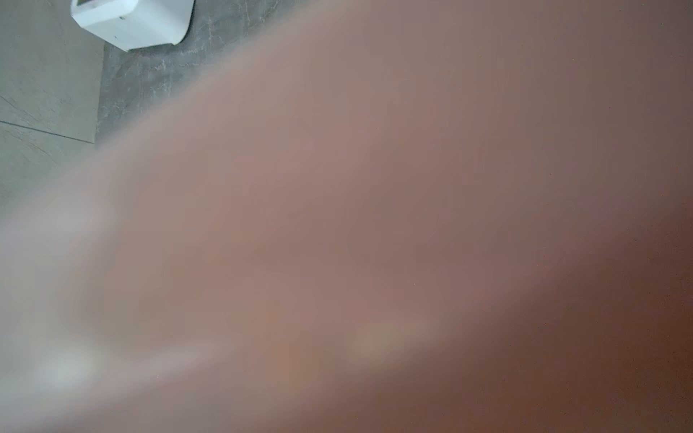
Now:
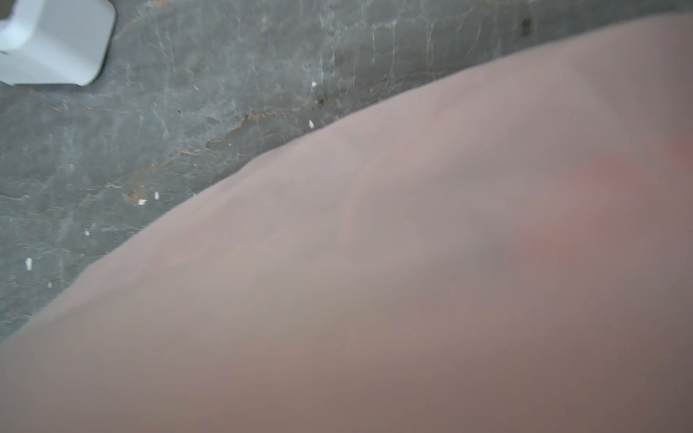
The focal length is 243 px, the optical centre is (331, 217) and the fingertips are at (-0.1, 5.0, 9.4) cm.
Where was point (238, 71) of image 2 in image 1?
[304, 11]
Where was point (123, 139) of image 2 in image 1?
[207, 83]
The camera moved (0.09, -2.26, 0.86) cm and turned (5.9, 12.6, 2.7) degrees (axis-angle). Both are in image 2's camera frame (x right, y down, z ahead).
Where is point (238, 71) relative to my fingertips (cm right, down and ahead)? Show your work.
Same point in image 1: (304, 11)
Lens distortion: small, but non-square pixels can throw off triangulation
Depth by eye ≈ 16.8 cm
Right of the camera ≈ -6.4 cm
Down from the camera ≈ -9.5 cm
From the fingertips = (right, down, depth) − fingertips = (-6.4, -9.5, 16.8) − (-0.1, 5.0, 9.4) = (-6.3, -14.5, 7.4) cm
Between the fingers? no
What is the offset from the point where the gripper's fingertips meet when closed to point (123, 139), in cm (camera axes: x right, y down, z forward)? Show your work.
Same point in image 1: (207, 83)
Lens distortion: small, but non-square pixels can throw off triangulation
Depth by eye ≈ 19.2 cm
Right of the camera ≈ -16.4 cm
Down from the camera ≈ -5.8 cm
From the fingertips = (right, down, depth) − fingertips = (-16.4, -5.8, 19.2) − (-0.1, 5.0, 9.4) = (-16.3, -10.8, 9.8) cm
Between the fingers? no
